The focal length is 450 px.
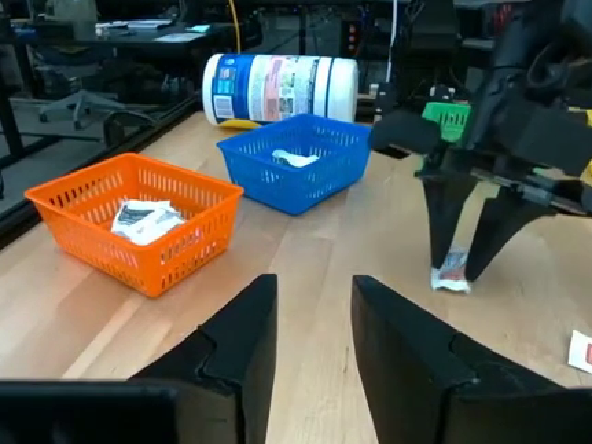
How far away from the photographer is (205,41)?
1928mm

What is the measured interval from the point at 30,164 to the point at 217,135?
2.822 metres

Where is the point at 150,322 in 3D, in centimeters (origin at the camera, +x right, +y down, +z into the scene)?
(-10.2, 7.0, 30.5)

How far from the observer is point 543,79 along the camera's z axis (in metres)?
0.298

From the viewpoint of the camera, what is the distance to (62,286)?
1.106 ft

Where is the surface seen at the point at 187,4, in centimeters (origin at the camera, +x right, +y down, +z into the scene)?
(-67.6, -134.5, 271.2)

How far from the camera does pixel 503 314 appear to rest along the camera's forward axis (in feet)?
1.065

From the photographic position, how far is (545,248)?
0.405m

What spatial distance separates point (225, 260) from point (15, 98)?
398.6cm

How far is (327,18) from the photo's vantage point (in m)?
3.297

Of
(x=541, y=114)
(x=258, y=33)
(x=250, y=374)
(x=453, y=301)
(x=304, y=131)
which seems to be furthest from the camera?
(x=258, y=33)

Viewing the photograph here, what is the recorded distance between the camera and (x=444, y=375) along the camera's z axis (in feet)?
0.201

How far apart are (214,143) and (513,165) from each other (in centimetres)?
41.3

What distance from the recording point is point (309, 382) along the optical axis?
266mm

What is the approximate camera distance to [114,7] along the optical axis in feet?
10.979

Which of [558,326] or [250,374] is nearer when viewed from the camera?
[250,374]

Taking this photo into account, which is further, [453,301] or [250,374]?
[453,301]

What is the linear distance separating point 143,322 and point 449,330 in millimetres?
269

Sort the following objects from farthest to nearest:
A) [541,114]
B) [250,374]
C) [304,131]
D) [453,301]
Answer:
[304,131], [453,301], [541,114], [250,374]

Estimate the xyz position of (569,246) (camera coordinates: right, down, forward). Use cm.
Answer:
(24.5, 2.2, 40.9)

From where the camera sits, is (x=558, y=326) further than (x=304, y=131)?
No

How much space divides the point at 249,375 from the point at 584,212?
346mm

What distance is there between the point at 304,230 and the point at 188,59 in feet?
5.815
